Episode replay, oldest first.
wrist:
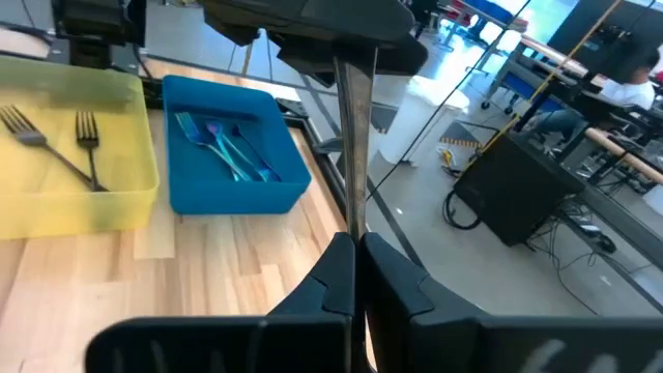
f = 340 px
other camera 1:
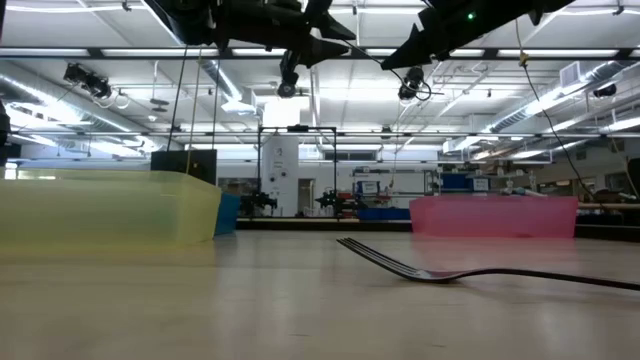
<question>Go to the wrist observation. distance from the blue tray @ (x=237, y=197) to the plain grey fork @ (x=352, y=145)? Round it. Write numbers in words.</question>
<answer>Fourteen inches</answer>
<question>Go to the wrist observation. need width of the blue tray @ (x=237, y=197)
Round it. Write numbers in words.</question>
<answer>Eight inches</answer>
